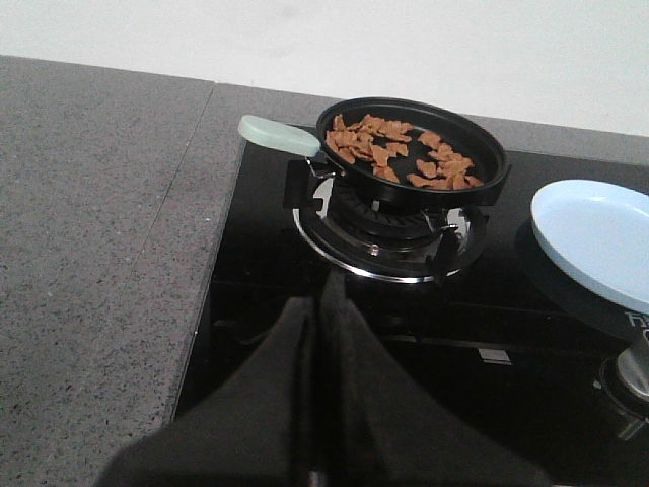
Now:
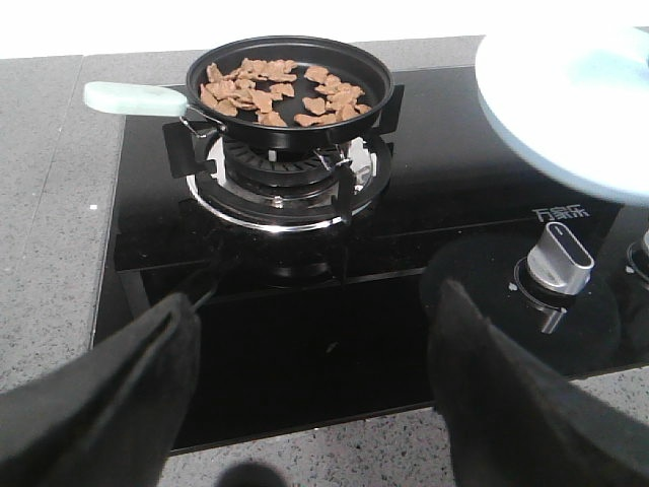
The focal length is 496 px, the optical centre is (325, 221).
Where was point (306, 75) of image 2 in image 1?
[420, 139]
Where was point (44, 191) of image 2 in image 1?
[167, 196]
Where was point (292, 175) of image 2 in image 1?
[392, 227]
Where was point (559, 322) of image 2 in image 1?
[638, 431]
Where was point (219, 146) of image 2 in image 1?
[327, 187]
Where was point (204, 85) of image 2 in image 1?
[329, 132]
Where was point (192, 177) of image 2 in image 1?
[297, 210]
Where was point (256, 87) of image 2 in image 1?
[373, 142]
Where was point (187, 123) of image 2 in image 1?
[309, 162]
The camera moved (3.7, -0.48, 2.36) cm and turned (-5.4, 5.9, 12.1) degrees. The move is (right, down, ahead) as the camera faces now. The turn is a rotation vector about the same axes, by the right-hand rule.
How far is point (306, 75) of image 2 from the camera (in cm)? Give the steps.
In image 1: (420, 139)
Lens distortion: small
Without the rotation = (420, 139) rotated by (5.4, -5.9, -12.1) degrees = (345, 79)
Shift in x = 345 - 306 = 39 px
Pixels from centre = 345 - 325 = 20 px
Depth = (focal length * move right - pixels from centre * move ahead) / shift = (496 * 3.7 - 20 * 2.36) / 39 = (1835.2 - 47.2) / 39 = 1788 / 39 = 45.8 cm
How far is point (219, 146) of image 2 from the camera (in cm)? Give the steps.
In image 1: (327, 187)
Lens distortion: small
Without the rotation = (327, 187) rotated by (5.4, -5.9, -12.1) degrees = (264, 145)
Shift in x = 264 - 219 = 45 px
Pixels from centre = 264 - 325 = -61 px
Depth = (focal length * move right - pixels from centre * move ahead) / shift = (496 * 3.7 - (-61) * 2.36) / 45 = (1835.2 - (-143.96)) / 45 = 1979.16 / 45 = 44.0 cm
